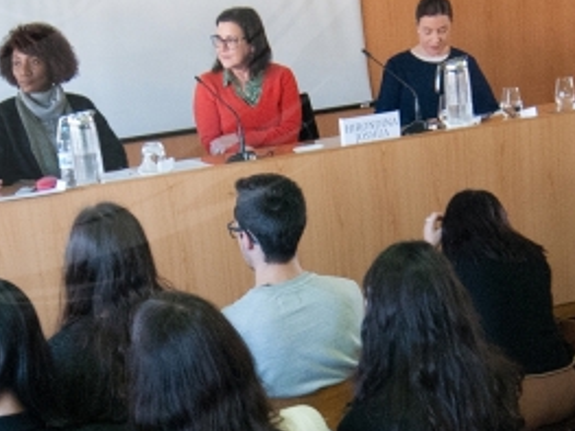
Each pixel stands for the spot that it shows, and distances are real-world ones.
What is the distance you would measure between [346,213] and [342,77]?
1.68 meters

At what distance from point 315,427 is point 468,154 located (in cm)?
162

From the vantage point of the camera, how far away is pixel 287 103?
10.9ft

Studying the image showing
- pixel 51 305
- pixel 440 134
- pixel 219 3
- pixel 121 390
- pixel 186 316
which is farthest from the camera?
pixel 219 3

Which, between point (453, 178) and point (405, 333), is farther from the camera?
point (453, 178)

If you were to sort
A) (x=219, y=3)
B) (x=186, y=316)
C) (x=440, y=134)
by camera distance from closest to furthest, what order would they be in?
(x=186, y=316), (x=440, y=134), (x=219, y=3)

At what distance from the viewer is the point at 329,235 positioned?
114 inches

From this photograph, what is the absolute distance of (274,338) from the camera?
1.87m

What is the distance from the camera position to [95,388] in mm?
1737

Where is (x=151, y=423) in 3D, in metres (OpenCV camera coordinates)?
(-0.19, 0.29, 1.34)

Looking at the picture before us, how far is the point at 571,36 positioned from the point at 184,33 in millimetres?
2105

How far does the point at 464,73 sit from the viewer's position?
10.7ft

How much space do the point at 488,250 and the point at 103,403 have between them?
3.09ft

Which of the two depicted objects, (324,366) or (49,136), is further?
(49,136)

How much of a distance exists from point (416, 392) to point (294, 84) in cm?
208

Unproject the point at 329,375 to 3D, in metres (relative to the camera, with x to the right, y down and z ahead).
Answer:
(0.08, 0.32, 1.91)

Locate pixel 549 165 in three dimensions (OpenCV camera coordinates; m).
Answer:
(0.84, -0.16, 3.11)

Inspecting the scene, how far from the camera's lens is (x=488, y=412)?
1.39 m

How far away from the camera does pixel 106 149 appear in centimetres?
311

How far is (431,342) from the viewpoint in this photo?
4.79 ft

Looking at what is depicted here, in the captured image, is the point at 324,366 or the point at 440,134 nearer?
the point at 324,366

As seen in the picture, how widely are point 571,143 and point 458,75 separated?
0.43m

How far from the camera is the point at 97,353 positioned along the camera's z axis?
1782 millimetres
